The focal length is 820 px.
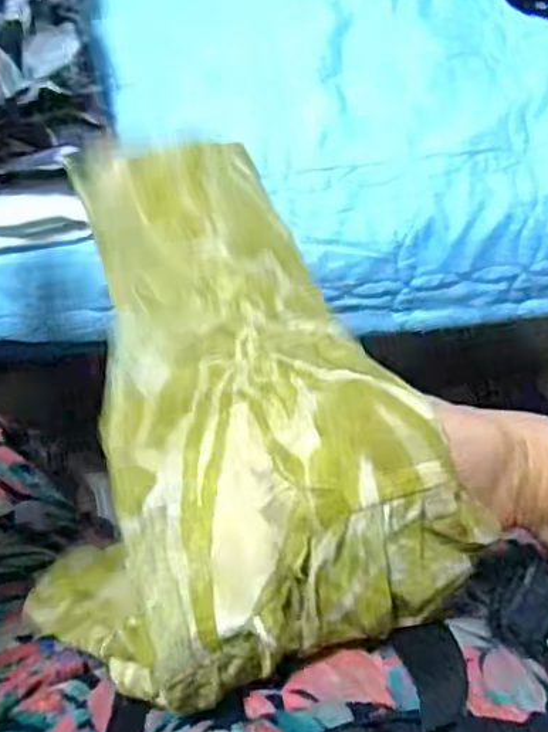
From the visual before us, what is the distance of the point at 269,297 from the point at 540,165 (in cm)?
28.0

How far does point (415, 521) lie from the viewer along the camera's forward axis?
340 millimetres

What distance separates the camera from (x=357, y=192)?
0.584m

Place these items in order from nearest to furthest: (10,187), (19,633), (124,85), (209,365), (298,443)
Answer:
1. (298,443)
2. (209,365)
3. (19,633)
4. (10,187)
5. (124,85)

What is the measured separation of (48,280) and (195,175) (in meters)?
0.138

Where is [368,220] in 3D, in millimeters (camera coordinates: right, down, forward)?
(68, -105, 586)

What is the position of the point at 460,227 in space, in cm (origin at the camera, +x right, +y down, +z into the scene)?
(13.4, -10.0, 58.7)

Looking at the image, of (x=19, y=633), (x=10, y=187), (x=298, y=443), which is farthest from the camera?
(x=10, y=187)

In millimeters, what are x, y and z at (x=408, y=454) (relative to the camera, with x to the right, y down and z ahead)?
(54, 35, 334)

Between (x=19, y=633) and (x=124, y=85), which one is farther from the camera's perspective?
(x=124, y=85)

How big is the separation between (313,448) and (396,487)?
37 millimetres

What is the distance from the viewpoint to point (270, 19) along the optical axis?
24.72 inches

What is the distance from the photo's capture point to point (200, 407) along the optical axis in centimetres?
36.2

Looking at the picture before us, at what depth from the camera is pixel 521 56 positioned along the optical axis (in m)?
0.608

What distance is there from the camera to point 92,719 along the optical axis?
46.0 cm

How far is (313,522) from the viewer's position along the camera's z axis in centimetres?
32.9

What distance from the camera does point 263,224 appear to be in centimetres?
48.5

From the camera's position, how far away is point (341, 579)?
1.119 feet

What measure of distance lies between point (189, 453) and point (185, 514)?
2.7cm

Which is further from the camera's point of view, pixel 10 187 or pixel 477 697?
pixel 10 187

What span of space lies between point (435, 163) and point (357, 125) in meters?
0.064

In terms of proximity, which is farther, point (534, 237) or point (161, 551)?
point (534, 237)

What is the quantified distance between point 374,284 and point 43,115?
0.861ft
